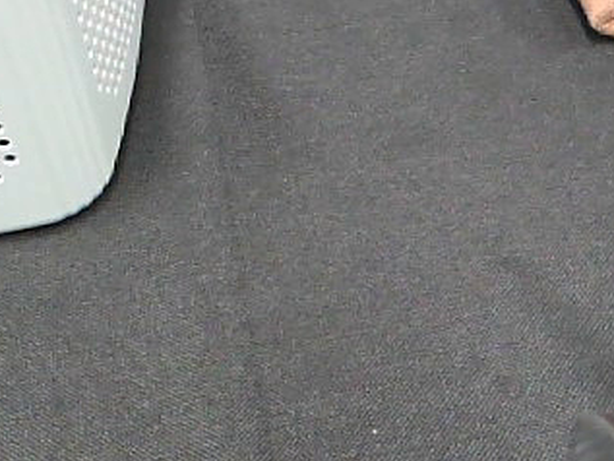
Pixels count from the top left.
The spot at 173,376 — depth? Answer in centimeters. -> About 41.4cm
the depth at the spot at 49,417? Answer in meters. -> About 0.405m
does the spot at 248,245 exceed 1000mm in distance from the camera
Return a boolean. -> False
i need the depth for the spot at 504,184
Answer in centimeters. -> About 47.2cm
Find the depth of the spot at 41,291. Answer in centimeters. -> About 44.9cm
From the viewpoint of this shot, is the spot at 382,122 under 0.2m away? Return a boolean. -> False
